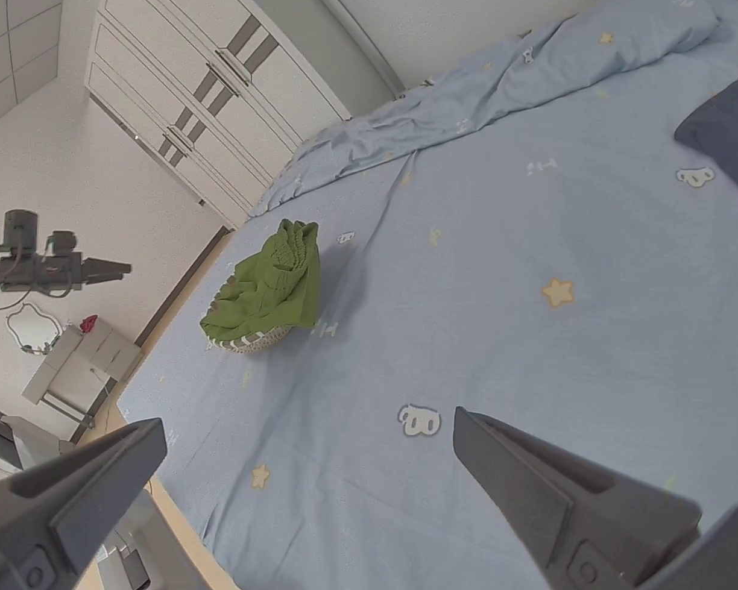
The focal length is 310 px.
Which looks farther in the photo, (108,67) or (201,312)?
(108,67)

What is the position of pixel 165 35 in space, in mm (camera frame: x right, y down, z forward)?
(-990, -1350, 1067)

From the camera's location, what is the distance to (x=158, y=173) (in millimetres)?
2884

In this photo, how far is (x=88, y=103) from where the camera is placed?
7.312 ft

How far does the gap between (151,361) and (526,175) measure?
3.869ft

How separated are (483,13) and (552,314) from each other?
158.2cm

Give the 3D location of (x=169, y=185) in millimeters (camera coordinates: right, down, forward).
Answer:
(-2271, -1261, 2990)

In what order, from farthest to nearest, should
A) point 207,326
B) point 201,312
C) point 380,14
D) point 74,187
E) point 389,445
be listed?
point 74,187 → point 380,14 → point 201,312 → point 207,326 → point 389,445

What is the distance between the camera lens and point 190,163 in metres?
1.89

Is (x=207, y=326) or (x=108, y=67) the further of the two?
(x=108, y=67)

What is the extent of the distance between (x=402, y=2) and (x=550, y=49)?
1112mm

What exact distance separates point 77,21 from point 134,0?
5.426 ft

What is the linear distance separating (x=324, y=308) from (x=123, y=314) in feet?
10.55

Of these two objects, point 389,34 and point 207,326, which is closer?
point 207,326

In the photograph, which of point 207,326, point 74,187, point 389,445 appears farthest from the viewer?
point 74,187

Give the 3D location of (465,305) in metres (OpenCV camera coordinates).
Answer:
(0.119, 0.014, 0.389)

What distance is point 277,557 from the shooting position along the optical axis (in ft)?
0.94

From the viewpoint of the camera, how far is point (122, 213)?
102.70 inches

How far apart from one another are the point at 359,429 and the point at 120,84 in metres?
2.44

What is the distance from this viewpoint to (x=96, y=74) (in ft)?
4.30

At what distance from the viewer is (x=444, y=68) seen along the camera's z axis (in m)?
1.41

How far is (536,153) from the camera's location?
475 millimetres

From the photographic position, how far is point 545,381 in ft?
0.92
